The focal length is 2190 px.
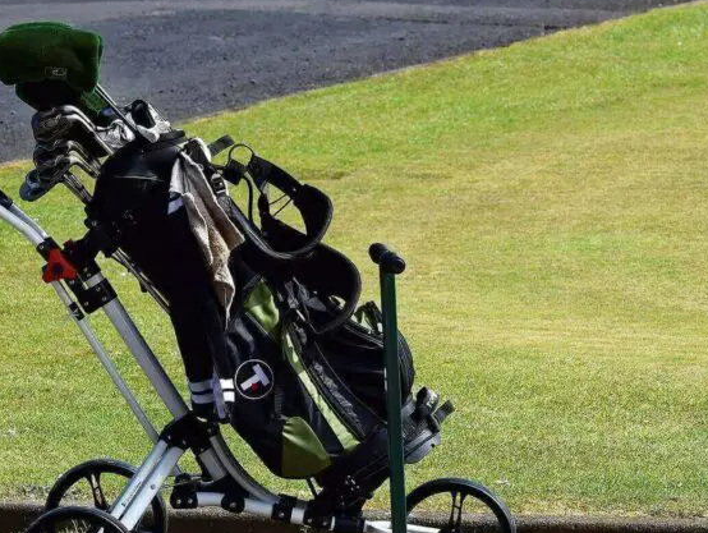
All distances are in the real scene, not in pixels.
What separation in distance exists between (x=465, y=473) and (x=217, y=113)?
787 centimetres

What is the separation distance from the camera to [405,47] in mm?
17879

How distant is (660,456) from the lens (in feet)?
27.1

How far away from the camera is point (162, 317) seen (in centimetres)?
1116

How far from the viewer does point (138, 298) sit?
38.1ft

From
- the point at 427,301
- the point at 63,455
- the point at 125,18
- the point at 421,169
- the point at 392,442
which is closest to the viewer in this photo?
the point at 392,442

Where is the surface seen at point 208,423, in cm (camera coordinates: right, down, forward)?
(-45, 49, 685)

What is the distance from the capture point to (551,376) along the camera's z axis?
9.72 metres

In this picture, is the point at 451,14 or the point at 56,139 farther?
the point at 451,14

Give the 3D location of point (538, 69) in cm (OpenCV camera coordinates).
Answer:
(144, -153, 1705)

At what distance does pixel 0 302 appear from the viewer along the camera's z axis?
1146cm

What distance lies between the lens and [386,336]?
6.04m

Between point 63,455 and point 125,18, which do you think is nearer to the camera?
point 63,455

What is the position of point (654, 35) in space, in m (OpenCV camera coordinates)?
(2.50, -1.92, 18.23)

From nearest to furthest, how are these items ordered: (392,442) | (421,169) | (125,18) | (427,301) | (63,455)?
(392,442) → (63,455) → (427,301) → (421,169) → (125,18)

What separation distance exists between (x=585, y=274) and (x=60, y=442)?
4.17m

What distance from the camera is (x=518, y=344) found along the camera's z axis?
1043cm

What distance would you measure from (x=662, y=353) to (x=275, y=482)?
2.82 meters

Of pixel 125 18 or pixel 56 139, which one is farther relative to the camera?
pixel 125 18

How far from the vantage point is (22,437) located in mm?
8751

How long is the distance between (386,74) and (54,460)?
907 centimetres

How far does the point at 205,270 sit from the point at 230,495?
737 mm

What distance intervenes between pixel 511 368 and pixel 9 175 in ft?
16.8
